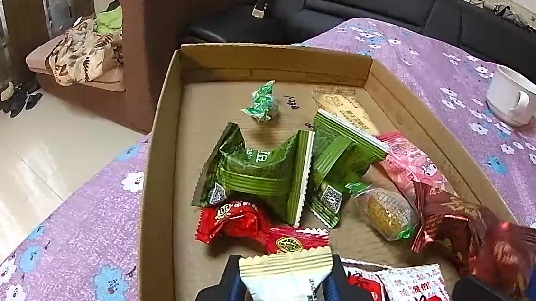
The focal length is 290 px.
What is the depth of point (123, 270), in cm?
13.6
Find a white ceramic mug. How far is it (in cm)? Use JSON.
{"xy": [514, 97], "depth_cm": 28.5}
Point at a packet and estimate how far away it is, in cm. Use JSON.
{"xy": [274, 177], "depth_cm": 14.7}
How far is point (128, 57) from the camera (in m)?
1.08
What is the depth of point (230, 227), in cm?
14.3
